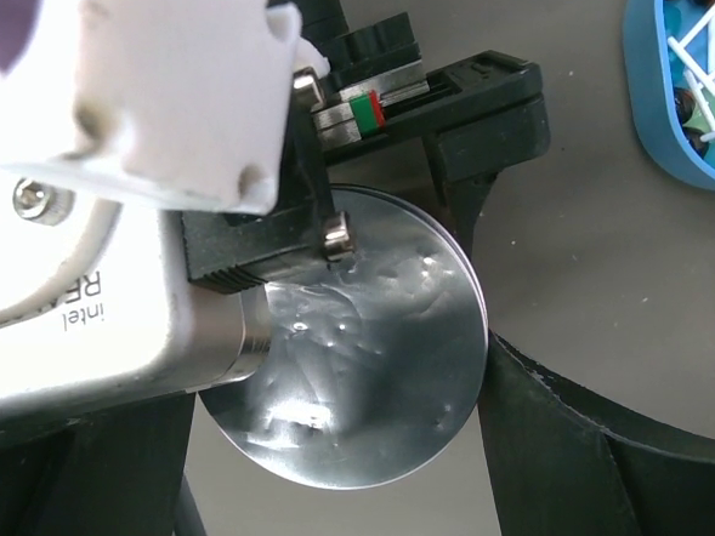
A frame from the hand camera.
> How far are the spot at (118, 296) and the spot at (281, 417) from each other? I need it in metres. Use a full sentence.
A straight line from the spot at (118, 296) to the spot at (281, 417) would be 0.092 metres long.
> Which is the far one, the spot at (431, 440) or the spot at (554, 149)? Use a full sentence.
Between the spot at (431, 440) and the spot at (554, 149), the object deeper in the scene is the spot at (554, 149).
> the spot at (607, 273) further from lens than the spot at (281, 417)
Write 1 for yes and 0 for no.
1
> Estimate how far the spot at (554, 149) lies from the spot at (607, 273) in the physical scene. I need it in metres. Use a full sentence.
The vector from the spot at (607, 273) to the spot at (554, 149) has a length of 0.058 metres.
> farther from camera: the spot at (711, 55) than the spot at (684, 496)? Write 1 for yes and 0 for no.
1
> Estimate how far the spot at (711, 55) lies from the spot at (431, 440) in the physical scene. I need it in metres. Use a full sentence.
Measured in 3D, the distance from the spot at (431, 440) to the spot at (711, 55) is 0.171 metres.
